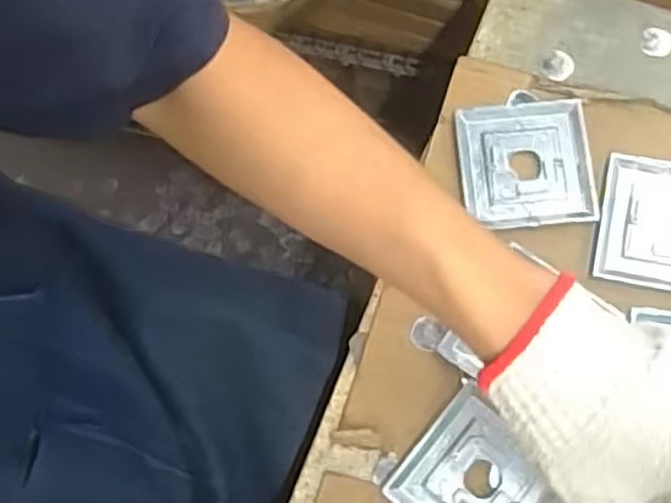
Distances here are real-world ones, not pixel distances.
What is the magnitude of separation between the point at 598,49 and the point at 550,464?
34.6 cm

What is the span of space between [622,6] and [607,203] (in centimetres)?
16.2

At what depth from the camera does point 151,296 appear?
488 mm

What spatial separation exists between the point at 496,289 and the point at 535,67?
271 mm

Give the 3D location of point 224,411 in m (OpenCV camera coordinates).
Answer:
(-0.071, 0.107, 0.491)

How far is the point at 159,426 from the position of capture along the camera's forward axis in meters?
0.483

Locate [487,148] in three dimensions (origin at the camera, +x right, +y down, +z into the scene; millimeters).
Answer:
(108, -72, 498)

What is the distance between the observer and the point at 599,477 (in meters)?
0.278

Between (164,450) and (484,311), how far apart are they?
26.8 centimetres

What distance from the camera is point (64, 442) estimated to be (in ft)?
1.482

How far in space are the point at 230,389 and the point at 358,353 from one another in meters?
0.088

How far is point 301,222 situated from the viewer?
1.158 feet

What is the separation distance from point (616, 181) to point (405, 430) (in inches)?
8.73

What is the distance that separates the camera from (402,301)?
0.479 m

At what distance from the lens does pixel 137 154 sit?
4.109 ft

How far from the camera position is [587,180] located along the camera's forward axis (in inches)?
19.02

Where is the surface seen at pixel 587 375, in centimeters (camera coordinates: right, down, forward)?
(10.3, 5.1, 28.1)

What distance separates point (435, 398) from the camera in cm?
45.8
